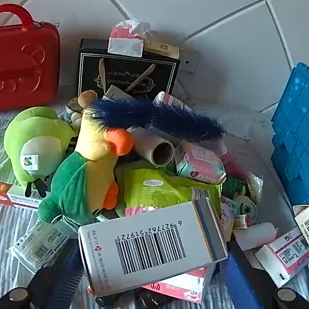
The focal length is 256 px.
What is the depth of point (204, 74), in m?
0.828
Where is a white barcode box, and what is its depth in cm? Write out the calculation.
Location: (151, 248)
Edges: (144, 212), (161, 280)
Apparent size = √((161 − 144)² + (280 − 212)²) = 70 px
Physical size ≈ 2.9 cm
Depth = focal length × physical size / apparent size = 256 × 2.9 / 70 = 10.6 cm
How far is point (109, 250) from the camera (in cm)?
9.8
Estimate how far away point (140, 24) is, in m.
0.602
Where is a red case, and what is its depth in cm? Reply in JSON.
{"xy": [7, 65], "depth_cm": 53.1}
